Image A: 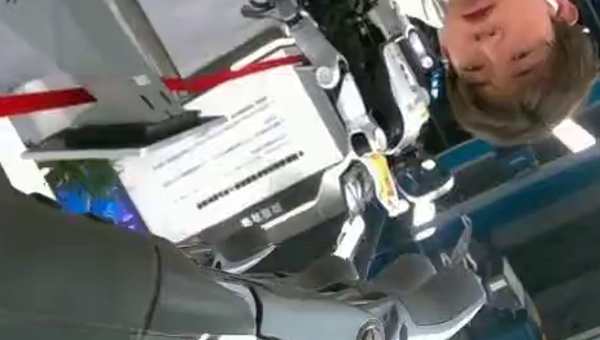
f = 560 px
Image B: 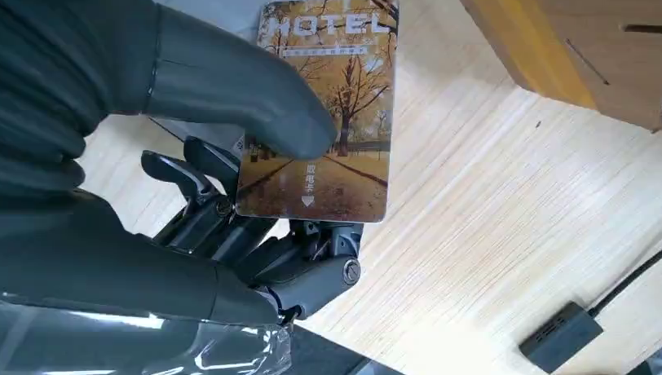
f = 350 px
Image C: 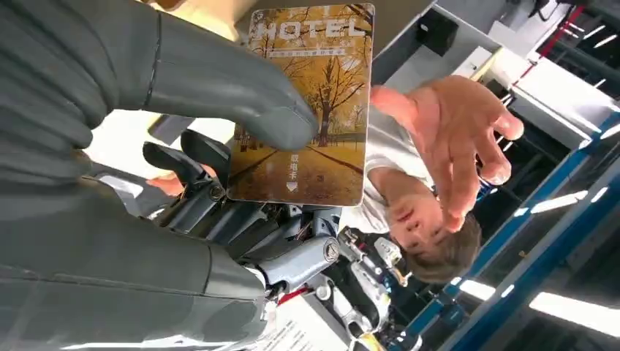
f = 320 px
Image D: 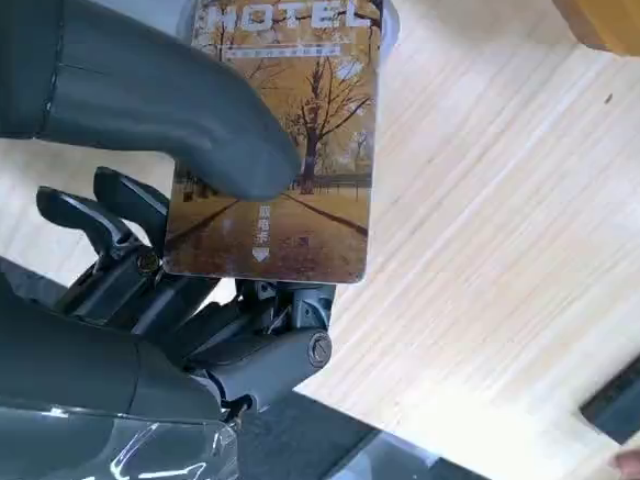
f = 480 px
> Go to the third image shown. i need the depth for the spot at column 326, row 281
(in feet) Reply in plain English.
About 6.2 feet from the camera.
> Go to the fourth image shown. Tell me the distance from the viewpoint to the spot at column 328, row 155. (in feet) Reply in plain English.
Estimated at 0.4 feet.
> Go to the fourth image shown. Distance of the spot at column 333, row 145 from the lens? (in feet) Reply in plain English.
I'd estimate 0.4 feet.
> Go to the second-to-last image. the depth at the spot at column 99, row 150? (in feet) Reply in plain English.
1.5 feet, roughly.
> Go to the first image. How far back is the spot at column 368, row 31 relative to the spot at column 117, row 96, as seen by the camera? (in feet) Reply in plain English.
Close to 2.7 feet.
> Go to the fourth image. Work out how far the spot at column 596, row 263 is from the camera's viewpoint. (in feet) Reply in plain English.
About 1.0 feet from the camera.
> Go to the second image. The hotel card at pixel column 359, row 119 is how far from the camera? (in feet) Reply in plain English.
Estimated at 0.4 feet.
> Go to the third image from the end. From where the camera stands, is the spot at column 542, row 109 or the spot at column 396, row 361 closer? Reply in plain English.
The spot at column 542, row 109 is nearer the lens.
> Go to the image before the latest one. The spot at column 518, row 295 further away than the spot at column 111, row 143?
yes
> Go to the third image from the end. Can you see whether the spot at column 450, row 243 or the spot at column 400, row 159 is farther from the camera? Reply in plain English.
Looks like the spot at column 450, row 243.
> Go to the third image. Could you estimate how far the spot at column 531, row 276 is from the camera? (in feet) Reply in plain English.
About 10.2 feet from the camera.
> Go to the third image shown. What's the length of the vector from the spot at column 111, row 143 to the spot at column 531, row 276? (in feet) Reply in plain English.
That's roughly 12.3 feet.
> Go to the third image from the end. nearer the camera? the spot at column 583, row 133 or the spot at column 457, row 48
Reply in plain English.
Closer: the spot at column 457, row 48
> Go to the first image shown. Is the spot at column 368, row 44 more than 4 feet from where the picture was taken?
yes
